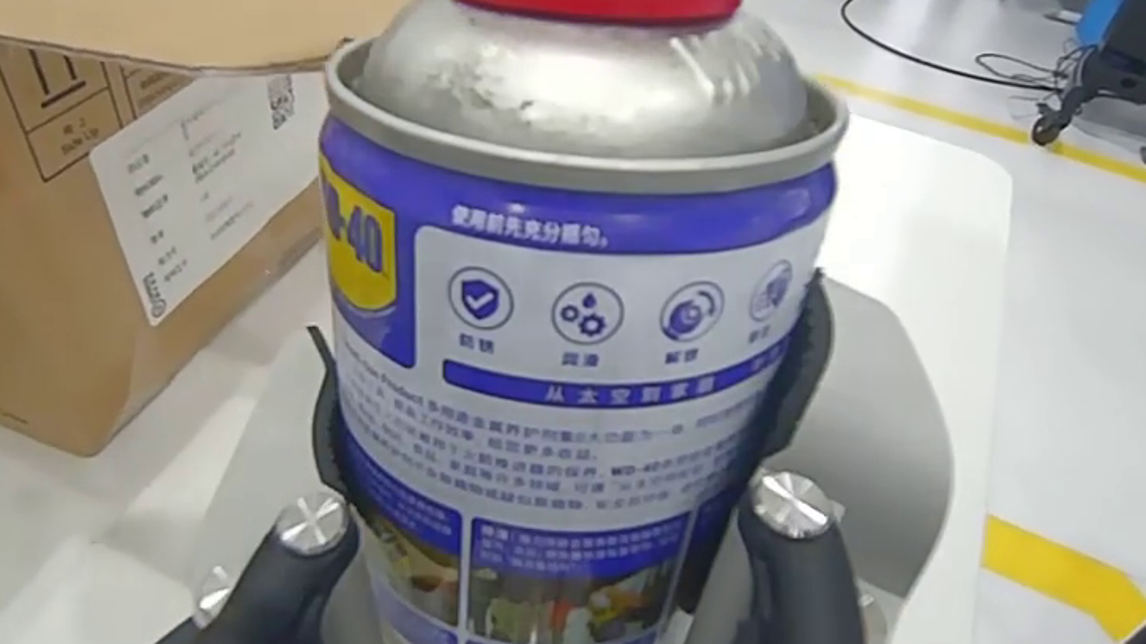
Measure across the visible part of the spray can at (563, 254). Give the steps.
Actual span ~ 5.4 cm
Edge pixels: (329, 254), (815, 254)
Apparent span = 815 - 329 = 486 px
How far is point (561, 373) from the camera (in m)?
0.08
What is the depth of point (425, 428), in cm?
8.9
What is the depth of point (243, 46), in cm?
13.9
